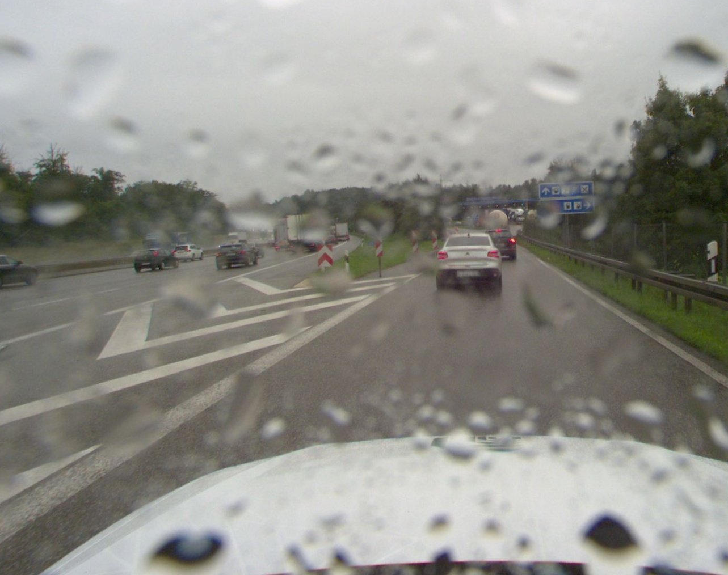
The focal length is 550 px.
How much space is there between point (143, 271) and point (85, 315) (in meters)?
26.2

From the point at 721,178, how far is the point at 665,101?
10.4ft

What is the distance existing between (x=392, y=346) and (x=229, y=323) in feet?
13.1

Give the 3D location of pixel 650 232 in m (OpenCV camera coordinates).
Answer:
(9.66, -1.78, 17.03)

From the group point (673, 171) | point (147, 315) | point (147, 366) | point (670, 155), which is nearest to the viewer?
point (147, 366)

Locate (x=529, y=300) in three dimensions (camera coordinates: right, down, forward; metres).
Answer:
(3.55, 0.29, 11.34)

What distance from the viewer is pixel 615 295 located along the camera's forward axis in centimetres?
1148

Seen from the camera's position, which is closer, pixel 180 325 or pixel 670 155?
pixel 180 325

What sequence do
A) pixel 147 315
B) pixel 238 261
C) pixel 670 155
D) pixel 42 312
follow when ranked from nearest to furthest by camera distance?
pixel 147 315, pixel 42 312, pixel 670 155, pixel 238 261

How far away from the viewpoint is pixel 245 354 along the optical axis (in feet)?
24.9

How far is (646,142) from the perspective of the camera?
17131 millimetres

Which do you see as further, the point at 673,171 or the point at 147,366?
the point at 673,171

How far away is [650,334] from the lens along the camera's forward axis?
736 centimetres

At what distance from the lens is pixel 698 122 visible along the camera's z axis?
54.5ft

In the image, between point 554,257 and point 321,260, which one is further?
point 554,257

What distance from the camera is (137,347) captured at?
28.7 ft

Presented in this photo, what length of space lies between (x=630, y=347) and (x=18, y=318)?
13718mm

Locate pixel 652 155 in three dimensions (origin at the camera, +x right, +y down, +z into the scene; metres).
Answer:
(10.27, -4.61, 17.72)

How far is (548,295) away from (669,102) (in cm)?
964

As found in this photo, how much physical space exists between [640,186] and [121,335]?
1854 cm

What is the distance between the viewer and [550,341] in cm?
731

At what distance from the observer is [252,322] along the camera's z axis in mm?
10363

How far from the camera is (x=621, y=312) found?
9.53 meters
